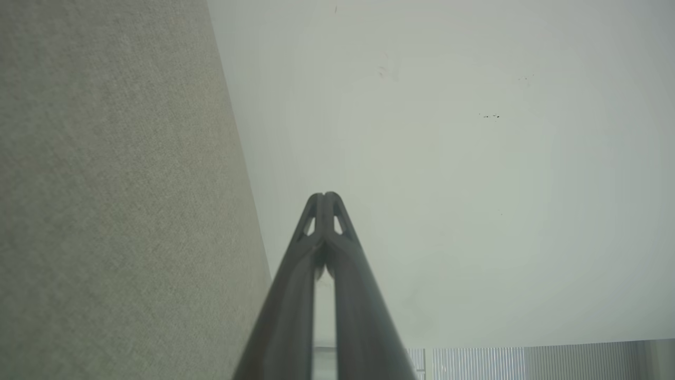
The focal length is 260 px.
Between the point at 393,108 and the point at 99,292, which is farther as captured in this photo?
the point at 393,108

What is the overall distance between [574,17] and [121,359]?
77.5cm

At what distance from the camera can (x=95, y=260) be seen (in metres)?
0.14

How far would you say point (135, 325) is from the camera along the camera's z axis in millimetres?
172

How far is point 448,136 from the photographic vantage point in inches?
23.48

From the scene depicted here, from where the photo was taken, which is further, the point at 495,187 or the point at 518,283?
the point at 518,283

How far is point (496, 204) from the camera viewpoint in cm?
70.0

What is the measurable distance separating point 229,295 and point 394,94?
1.546 ft

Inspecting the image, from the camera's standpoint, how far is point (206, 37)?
0.28m

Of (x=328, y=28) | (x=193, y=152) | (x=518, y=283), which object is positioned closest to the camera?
(x=193, y=152)

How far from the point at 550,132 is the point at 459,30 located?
33.0 centimetres

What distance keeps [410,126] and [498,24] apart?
0.25m

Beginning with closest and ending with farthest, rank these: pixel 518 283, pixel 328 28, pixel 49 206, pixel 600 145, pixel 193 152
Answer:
1. pixel 49 206
2. pixel 193 152
3. pixel 328 28
4. pixel 600 145
5. pixel 518 283

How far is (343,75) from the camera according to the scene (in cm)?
52.1

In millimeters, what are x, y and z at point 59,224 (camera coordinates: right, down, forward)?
(-141, 22, 125)

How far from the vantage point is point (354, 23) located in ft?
1.54

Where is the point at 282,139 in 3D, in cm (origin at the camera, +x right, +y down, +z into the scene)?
(-12.1, -9.9, 59.7)

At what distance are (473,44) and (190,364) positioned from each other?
0.65m

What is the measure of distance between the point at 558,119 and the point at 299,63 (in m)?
0.58

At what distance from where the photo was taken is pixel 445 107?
55.8 centimetres

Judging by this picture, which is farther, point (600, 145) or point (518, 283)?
point (518, 283)

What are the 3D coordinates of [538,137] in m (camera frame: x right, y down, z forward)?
(0.474, -0.104, 0.587)

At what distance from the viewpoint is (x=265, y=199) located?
696mm
